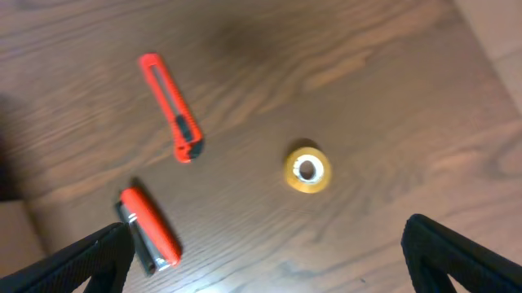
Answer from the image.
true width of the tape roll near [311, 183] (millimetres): 57
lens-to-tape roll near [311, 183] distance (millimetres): 323
